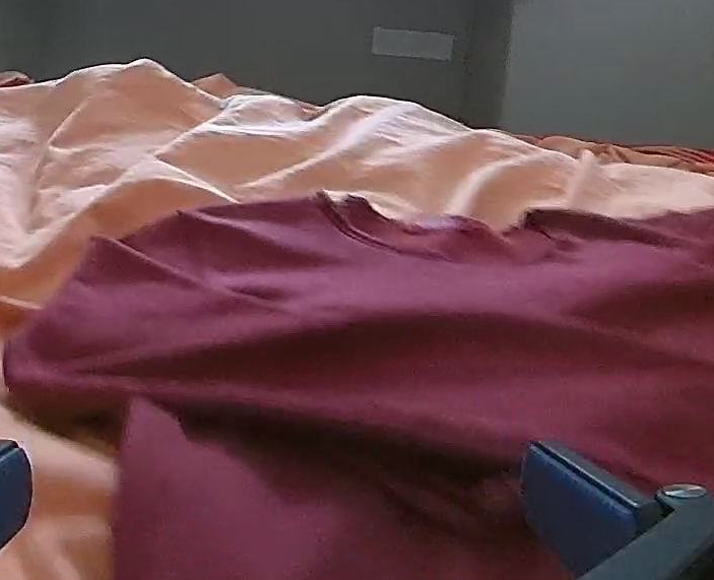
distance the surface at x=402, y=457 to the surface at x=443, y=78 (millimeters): 2272
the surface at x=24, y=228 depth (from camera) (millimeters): 522
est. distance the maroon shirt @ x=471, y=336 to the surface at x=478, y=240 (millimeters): 207
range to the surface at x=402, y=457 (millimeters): 239
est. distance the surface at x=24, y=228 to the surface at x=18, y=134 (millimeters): 209
